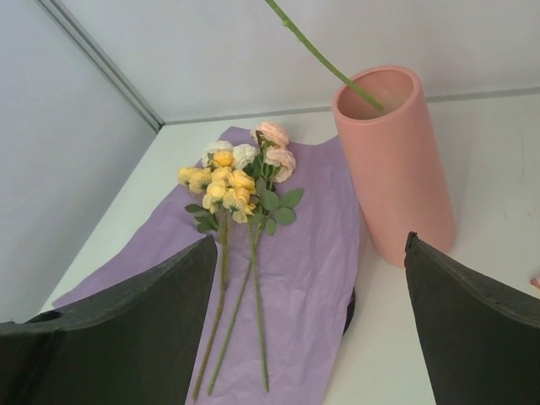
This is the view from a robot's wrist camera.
Measured sideways from the fingers, the position of the vase seen at (388, 141) is 2.8 inches right.
Ignoring sideways offset, the vase seen at (388, 141) is ahead of the fingertips along the approach axis by 7.0 inches.
The side-to-side move that centers the gripper on the purple sheet seen at (309, 253) is 0.2 inches left.
Along where the gripper points, the separation between its tips and the purple sheet seen at (309, 253) is 8.7 inches.
